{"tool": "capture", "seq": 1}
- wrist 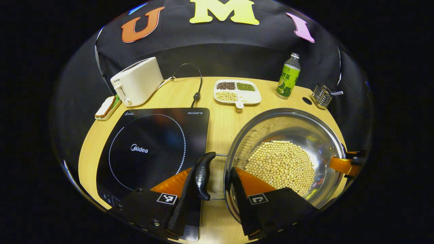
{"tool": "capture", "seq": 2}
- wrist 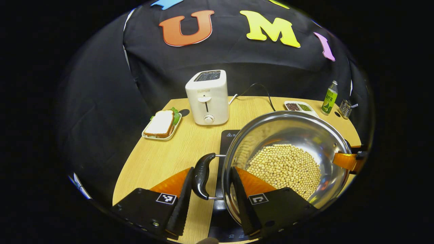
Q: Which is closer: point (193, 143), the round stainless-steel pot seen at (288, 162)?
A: Comparing point (193, 143) with the round stainless-steel pot seen at (288, 162), the nearer to the camera is the round stainless-steel pot seen at (288, 162).
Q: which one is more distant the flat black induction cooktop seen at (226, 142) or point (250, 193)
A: Measured from the camera, the farther of the flat black induction cooktop seen at (226, 142) and point (250, 193) is the flat black induction cooktop seen at (226, 142).
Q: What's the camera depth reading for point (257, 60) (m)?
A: Point (257, 60) has a depth from the camera of 0.435 metres.
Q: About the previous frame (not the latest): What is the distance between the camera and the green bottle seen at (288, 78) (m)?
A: The green bottle seen at (288, 78) has a depth from the camera of 0.261 metres.
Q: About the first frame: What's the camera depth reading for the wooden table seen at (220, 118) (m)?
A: Looking through the camera, the wooden table seen at (220, 118) is about 0.276 metres away.
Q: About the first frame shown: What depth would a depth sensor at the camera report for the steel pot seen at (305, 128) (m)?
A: In camera coordinates, the steel pot seen at (305, 128) has a depth of 0.176 metres.
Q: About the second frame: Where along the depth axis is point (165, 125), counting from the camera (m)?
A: Measured from the camera, point (165, 125) is 0.323 metres away.
